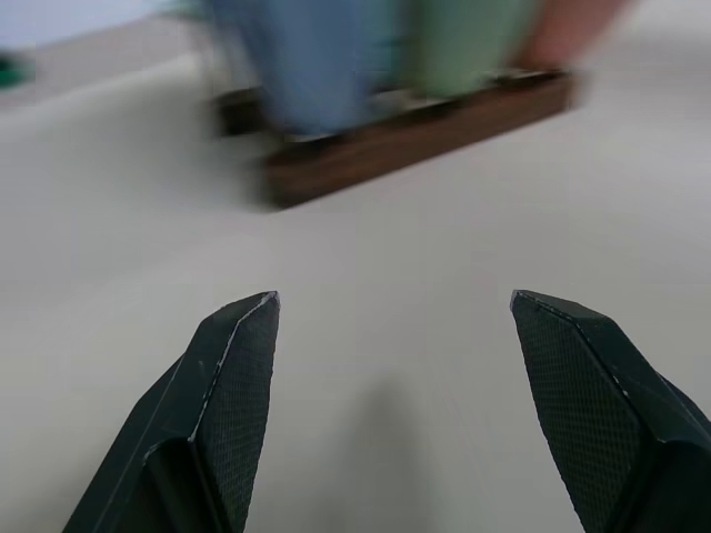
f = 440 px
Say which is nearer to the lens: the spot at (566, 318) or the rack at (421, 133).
The spot at (566, 318)
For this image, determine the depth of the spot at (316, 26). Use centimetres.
18.2 cm
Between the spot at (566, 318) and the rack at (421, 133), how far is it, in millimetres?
188 mm
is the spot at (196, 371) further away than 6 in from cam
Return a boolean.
False
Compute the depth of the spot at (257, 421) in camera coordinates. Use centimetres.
8.3 cm
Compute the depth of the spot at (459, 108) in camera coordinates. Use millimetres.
257 mm
